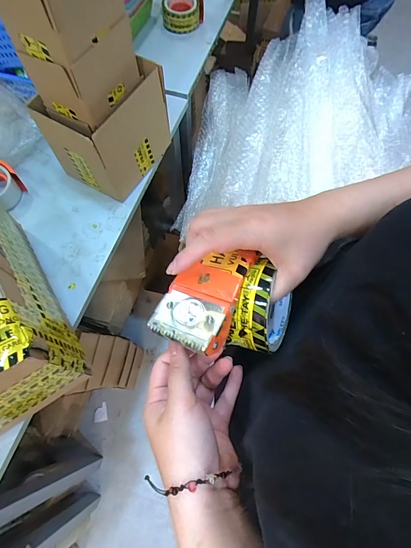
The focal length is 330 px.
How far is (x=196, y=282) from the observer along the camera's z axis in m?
0.29

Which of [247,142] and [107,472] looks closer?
[247,142]

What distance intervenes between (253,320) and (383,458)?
0.16m

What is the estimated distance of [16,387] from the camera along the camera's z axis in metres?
0.39

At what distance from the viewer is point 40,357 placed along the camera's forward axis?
1.250ft

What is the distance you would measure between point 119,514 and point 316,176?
125.3cm

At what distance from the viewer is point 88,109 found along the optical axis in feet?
1.76

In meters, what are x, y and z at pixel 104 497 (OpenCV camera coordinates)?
(-0.351, 0.780, 1.139)

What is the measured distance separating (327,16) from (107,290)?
0.91 m

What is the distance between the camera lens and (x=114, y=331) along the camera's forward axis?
1.10 m

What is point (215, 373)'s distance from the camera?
300mm

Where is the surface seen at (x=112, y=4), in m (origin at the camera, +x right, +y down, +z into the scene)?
(-0.141, -0.407, 0.493)

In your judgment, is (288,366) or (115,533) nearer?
(288,366)

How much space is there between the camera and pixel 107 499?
1.14 metres

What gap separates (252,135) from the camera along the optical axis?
0.69m

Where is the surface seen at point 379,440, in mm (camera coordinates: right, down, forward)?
(73, 70, 137)

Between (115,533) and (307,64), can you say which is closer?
(307,64)

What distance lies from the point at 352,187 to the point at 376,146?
1.358ft

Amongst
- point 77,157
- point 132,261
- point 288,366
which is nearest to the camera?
point 288,366

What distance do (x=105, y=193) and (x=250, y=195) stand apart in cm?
30.7

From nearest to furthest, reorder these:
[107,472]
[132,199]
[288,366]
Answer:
1. [288,366]
2. [132,199]
3. [107,472]

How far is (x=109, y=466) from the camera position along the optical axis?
3.867 ft

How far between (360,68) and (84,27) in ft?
1.86
